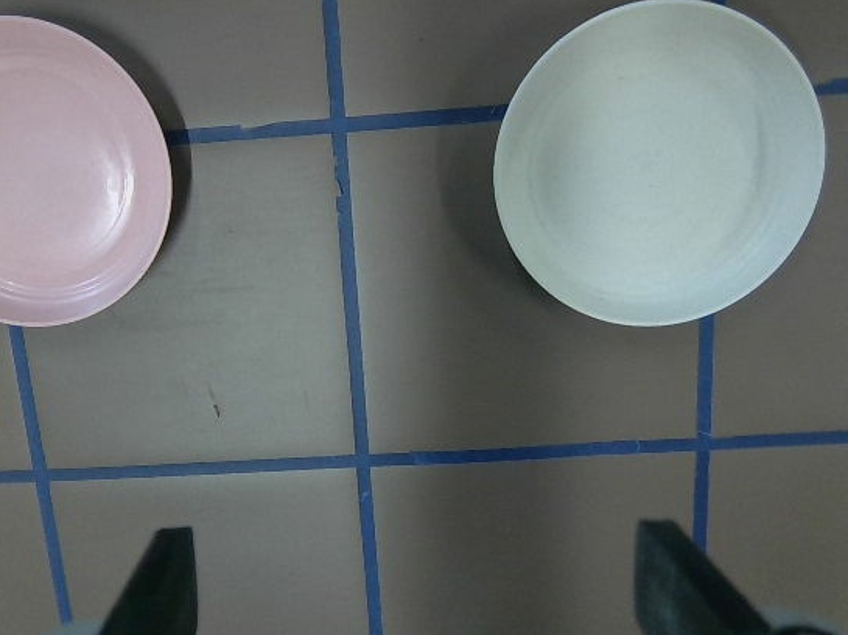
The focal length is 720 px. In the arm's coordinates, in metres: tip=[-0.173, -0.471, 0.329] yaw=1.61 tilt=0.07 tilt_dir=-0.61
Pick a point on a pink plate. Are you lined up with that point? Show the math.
Pink plate: at (22, 165)
Going straight down, the gripper lands at: (398, 281)
Error right in the image ~ -0.250 m
Error up in the image ~ 0.082 m
Image right, in the arm's axes = (cos(yaw), sin(yaw)) = (cos(1.61), sin(1.61)) = (-0.039, 0.999)
Image up, in the arm's axes = (-sin(yaw), cos(yaw)) = (-0.999, -0.039)
Move = error right * image right + error up * image up = -0.250 * (-0.039, 0.999) + 0.082 * (-0.999, -0.039) = (-0.072, -0.253) m
Goal = tip + move = (-0.173, -0.471) + (-0.072, -0.253) = (-0.245, -0.724) m
Distance to move = sqrt((-0.072)**2 + (-0.253)**2) = 0.263 m
Lined up (within 0.02 m)? 0.263 >= 0.02, so no
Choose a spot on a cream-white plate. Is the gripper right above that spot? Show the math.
Cream-white plate: at (658, 159)
Going straight down, the gripper lands at: (398, 281)
Error right in the image ~ 0.165 m
Error up in the image ~ 0.079 m
Image right, in the arm's axes = (cos(yaw), sin(yaw)) = (cos(1.61), sin(1.61)) = (-0.039, 0.999)
Image up, in the arm's axes = (-sin(yaw), cos(yaw)) = (-0.999, -0.039)
Move = error right * image right + error up * image up = 0.165 * (-0.039, 0.999) + 0.079 * (-0.999, -0.039) = (-0.085, 0.162) m
Goal = tip + move = (-0.173, -0.471) + (-0.085, 0.162) = (-0.258, -0.309) m
Distance to move = sqrt((-0.085)**2 + 0.162**2) = 0.183 m
Lined up (within 0.02 m)? 0.183 >= 0.02, so no
